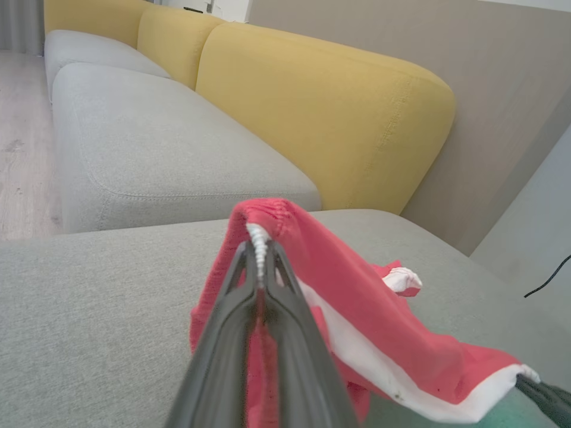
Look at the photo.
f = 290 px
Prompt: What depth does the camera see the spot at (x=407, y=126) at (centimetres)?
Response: Depth: 72.7 cm.

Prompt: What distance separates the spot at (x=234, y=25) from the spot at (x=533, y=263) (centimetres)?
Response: 144.4 cm or so.

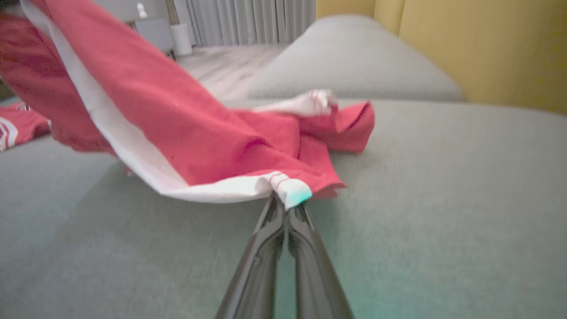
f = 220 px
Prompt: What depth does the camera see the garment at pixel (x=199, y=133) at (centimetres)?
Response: Depth: 13.5 cm.

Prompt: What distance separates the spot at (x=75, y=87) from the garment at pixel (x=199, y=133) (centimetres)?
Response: 10.5 cm or so.

